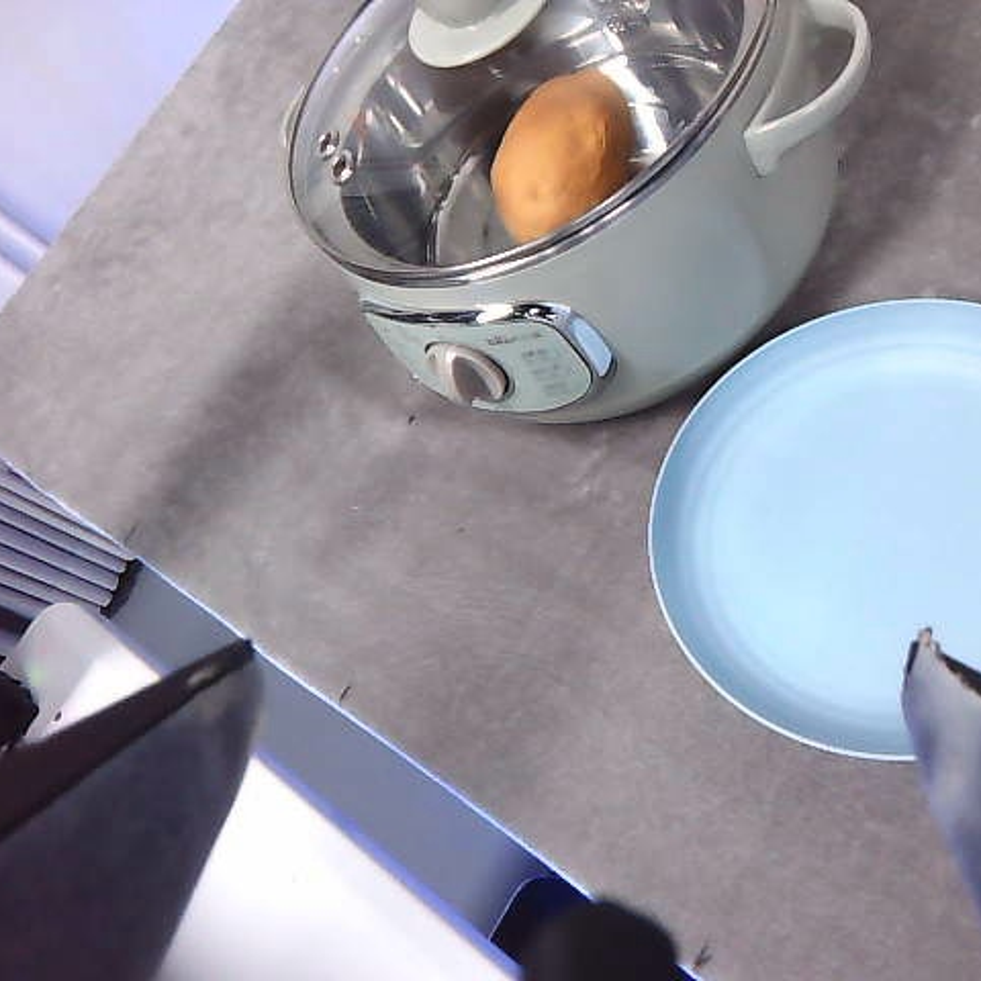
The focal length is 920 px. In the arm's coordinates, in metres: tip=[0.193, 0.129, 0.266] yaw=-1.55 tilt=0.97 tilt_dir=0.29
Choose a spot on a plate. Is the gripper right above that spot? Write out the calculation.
Plate: at (912, 520)
Spot straight below the gripper: (835, 901)
Offset right in the image ~ 0.053 m
Offset up in the image ~ 0.141 m
Image right, in the arm's axes = (cos(yaw), sin(yaw)) = (cos(-1.55), sin(-1.55)) = (0.021, -1.000)
Image up, in the arm's axes = (-sin(yaw), cos(yaw)) = (1.000, 0.021)
Move = offset right * image right + offset up * image up = 0.053 * (0.021, -1.000) + 0.141 * (1.000, 0.021) = (0.142, -0.050) m
Goal = tip + move = (0.193, 0.129) + (0.142, -0.050) = (0.335, 0.079) m
Length of the move = sqrt(0.142**2 + (-0.050)**2) = 0.151 m
Lined up (within 0.02 m)? 0.151 >= 0.02, so no
